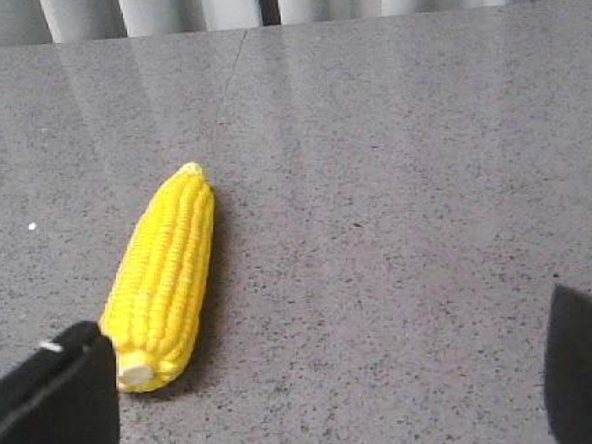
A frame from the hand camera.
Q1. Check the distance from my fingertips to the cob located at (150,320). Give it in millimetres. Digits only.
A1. 237

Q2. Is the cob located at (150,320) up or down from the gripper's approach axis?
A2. down

